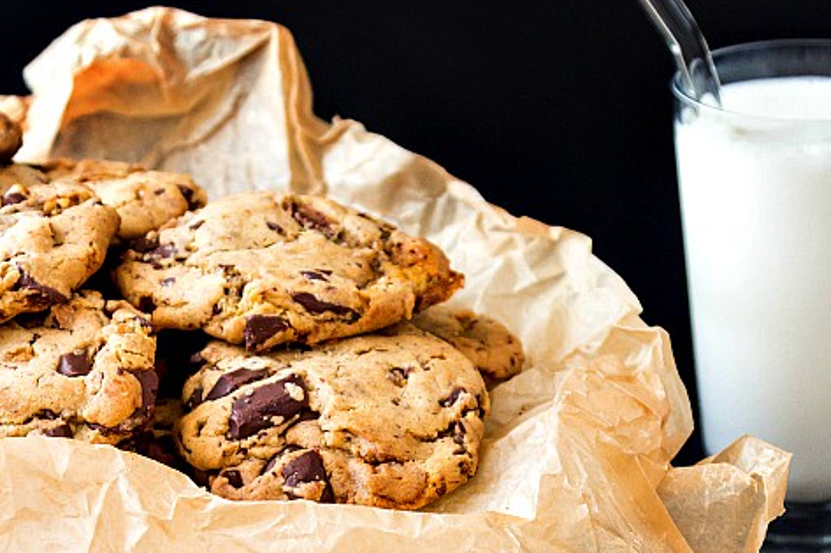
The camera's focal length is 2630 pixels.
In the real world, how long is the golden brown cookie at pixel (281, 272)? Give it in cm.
9.0 cm
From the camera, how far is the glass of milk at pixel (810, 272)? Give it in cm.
73.0 cm
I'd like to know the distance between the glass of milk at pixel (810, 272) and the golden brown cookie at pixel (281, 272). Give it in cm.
15.3 cm
